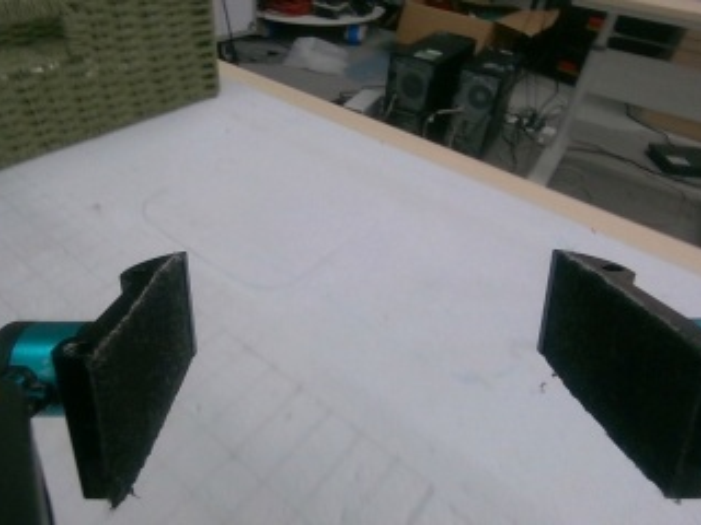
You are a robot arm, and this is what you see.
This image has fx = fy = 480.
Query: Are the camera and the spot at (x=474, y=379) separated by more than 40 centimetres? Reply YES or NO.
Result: NO
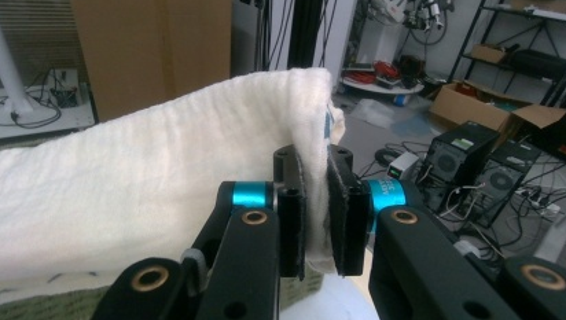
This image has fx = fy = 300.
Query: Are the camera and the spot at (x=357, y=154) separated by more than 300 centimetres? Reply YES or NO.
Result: NO
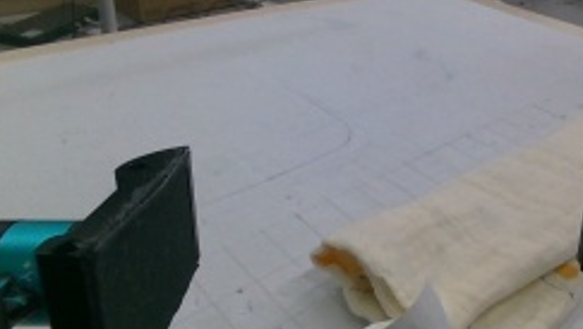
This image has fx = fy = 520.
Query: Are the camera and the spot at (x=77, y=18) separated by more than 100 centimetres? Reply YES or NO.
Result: YES
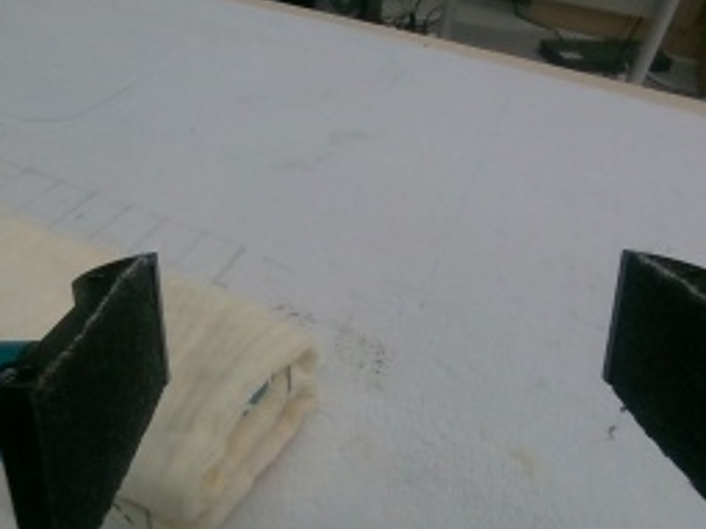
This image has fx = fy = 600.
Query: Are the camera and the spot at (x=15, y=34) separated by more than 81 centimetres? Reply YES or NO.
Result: NO
